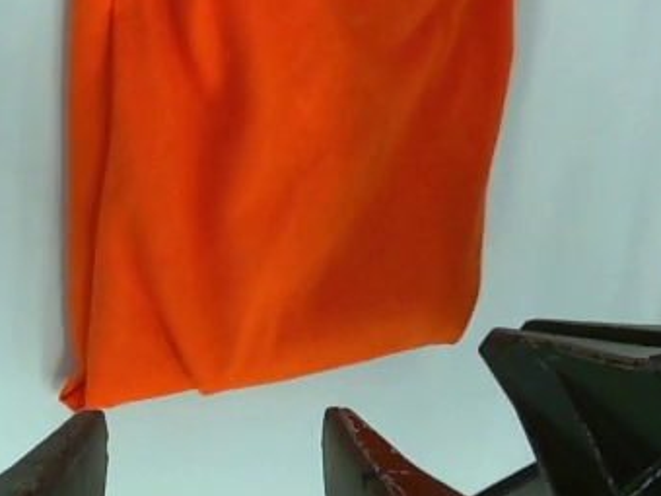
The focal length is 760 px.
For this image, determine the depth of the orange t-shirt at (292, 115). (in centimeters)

21.9 centimeters

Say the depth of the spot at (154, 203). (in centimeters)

20.4 centimeters

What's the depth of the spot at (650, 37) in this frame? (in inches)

14.9 inches

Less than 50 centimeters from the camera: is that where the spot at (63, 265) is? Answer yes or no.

yes

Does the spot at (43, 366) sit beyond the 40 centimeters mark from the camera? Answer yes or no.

no

